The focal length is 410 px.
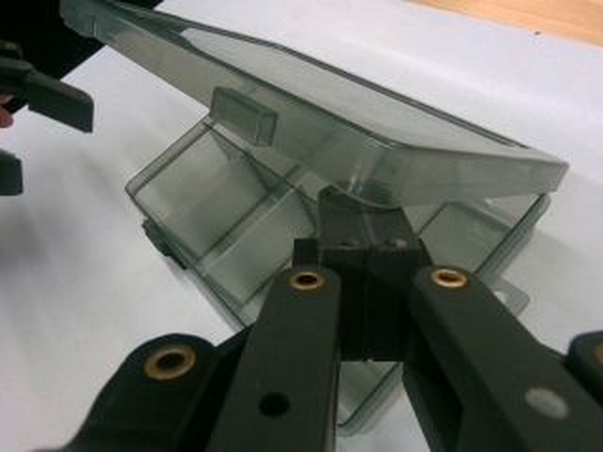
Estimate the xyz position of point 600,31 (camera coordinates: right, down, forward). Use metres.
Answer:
(0.213, -0.139, 0.278)

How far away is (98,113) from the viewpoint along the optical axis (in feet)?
1.316

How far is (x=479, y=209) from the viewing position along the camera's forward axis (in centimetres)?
21.3

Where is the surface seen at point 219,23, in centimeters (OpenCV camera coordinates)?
(-8.2, -20.4, 41.6)

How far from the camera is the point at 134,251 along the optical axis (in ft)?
0.930

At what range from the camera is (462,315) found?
6.4 centimetres

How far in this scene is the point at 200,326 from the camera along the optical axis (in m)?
0.234

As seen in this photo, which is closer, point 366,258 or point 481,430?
point 481,430

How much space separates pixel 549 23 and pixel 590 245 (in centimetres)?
20.4

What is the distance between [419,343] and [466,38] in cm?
28.0

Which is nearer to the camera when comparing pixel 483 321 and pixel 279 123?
pixel 483 321

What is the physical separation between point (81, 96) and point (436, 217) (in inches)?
8.86

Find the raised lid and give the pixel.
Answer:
[321,113]

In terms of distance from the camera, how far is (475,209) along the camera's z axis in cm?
21.4

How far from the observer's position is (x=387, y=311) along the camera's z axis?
0.082m

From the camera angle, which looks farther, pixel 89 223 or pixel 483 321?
pixel 89 223

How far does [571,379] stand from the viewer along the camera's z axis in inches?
1.97

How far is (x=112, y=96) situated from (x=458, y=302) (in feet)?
1.402
